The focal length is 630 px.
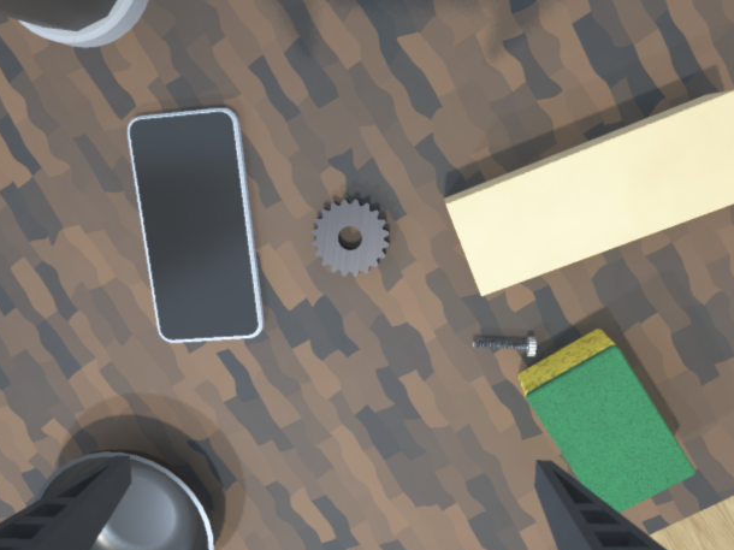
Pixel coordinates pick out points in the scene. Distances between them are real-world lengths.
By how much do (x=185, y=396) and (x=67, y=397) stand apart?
8.3 centimetres

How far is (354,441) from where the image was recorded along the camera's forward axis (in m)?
0.419

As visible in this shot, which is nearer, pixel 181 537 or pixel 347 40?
pixel 347 40

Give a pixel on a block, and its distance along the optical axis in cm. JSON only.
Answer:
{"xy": [608, 191], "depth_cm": 33.6}

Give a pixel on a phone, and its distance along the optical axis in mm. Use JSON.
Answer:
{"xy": [196, 224], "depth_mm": 391}

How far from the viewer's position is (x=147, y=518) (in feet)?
1.446

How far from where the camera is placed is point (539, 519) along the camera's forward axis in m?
0.418

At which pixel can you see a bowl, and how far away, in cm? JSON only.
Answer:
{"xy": [144, 530], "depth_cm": 44.3}

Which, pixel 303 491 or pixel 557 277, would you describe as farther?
pixel 303 491

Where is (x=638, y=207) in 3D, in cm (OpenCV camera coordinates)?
(14.5, -3.6, 33.6)

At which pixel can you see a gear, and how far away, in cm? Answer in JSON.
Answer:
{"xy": [333, 242], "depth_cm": 38.4}

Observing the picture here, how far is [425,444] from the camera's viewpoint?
41.5 cm

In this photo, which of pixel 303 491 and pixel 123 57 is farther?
pixel 303 491

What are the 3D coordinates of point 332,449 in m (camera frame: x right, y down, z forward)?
(-0.023, 0.116, 0.422)

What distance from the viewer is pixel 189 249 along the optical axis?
39.5 cm

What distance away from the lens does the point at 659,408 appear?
39.6 cm

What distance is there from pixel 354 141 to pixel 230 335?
0.476 ft

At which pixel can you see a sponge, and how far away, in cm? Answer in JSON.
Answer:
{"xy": [604, 421], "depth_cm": 36.1}

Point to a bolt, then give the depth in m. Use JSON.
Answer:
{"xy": [505, 344], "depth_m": 0.388}

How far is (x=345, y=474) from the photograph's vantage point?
42.5 cm

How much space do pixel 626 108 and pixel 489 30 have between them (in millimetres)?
91

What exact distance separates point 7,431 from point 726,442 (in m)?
0.478

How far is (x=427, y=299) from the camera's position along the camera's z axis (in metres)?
0.395
